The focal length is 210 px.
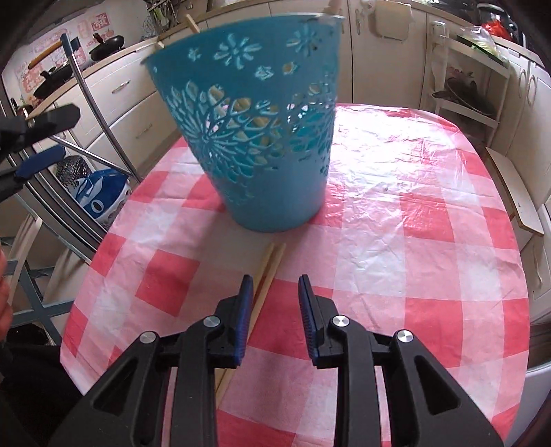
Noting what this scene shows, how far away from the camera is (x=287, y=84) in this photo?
0.079m

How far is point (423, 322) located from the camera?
11.5 centimetres

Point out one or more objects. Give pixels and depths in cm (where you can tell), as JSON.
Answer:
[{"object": "basket", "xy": [261, 137], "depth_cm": 10.2}, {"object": "low wooden stool", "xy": [517, 192]}]

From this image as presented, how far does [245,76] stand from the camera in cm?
7.1

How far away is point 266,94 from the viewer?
81mm

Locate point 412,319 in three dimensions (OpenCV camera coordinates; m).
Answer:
(0.098, 0.064, 0.119)

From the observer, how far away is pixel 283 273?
160mm

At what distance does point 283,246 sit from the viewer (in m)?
0.173

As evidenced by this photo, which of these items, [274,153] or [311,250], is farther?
[311,250]

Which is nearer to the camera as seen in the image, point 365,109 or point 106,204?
point 365,109

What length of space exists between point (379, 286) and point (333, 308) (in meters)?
0.073

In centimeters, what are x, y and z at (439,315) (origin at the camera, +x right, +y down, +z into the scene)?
(12.2, 6.4, 11.4)

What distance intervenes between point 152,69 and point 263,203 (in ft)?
0.379

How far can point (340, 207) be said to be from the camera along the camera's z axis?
0.612 feet

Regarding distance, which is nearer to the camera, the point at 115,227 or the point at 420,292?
the point at 420,292

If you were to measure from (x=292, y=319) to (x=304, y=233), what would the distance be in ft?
0.240

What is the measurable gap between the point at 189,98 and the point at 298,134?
6.1 centimetres

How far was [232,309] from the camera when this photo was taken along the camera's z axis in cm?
8.8
